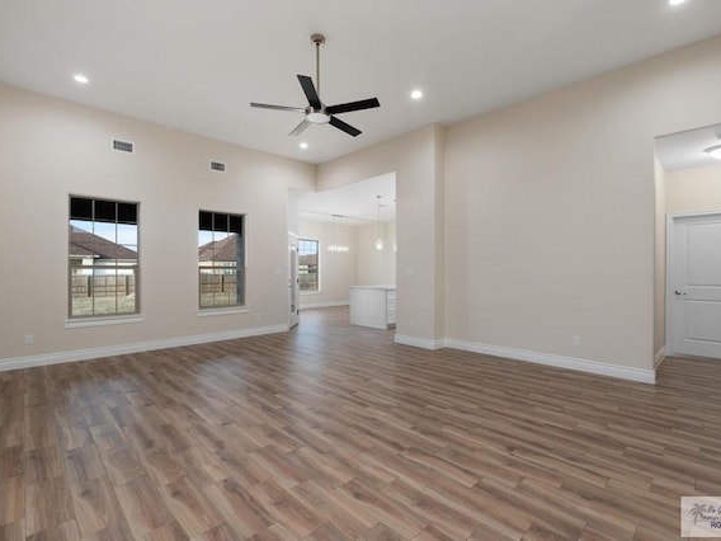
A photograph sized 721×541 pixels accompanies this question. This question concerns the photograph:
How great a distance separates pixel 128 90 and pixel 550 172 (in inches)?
228

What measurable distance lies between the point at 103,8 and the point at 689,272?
7805 millimetres

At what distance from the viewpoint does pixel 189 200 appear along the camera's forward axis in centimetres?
627

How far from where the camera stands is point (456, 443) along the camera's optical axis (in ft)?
8.44

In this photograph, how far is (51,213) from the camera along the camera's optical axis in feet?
16.4

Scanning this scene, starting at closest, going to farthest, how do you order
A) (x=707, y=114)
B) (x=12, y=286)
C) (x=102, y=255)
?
(x=707, y=114) → (x=12, y=286) → (x=102, y=255)

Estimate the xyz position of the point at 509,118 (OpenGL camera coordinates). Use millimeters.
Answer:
(2208, 2239, -5110)

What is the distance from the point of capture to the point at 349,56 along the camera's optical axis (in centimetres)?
395

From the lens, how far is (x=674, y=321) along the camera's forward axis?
203 inches

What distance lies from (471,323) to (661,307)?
2649 mm

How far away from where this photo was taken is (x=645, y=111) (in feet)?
12.8

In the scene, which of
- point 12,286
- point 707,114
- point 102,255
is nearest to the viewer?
point 707,114

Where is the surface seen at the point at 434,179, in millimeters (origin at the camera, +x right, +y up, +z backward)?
(1230, 1494, -5731)

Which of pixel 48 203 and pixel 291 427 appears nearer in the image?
pixel 291 427

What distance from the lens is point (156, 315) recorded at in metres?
5.88

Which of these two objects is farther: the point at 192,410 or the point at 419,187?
the point at 419,187

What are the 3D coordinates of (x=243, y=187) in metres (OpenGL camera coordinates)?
(-2.28, 1.62, -6.90)

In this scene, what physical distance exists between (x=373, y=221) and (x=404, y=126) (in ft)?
22.9

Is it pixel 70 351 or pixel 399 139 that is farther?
pixel 399 139

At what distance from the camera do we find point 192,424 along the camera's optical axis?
2.97 m

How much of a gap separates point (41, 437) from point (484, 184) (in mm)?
5752

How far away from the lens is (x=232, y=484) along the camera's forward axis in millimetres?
2135

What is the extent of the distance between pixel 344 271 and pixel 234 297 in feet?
21.6
